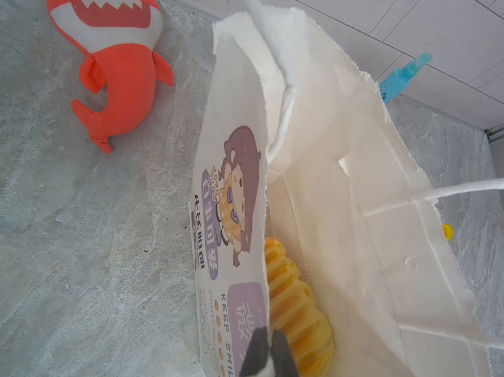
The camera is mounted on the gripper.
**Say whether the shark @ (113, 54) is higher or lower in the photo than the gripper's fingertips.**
Higher

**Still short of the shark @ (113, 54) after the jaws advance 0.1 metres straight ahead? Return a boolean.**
True

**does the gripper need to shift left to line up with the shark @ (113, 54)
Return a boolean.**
True

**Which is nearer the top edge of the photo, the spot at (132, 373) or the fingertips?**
The fingertips

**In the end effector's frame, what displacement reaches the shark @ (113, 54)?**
0.183 metres to the left; 0.112 metres up; 0.280 metres forward

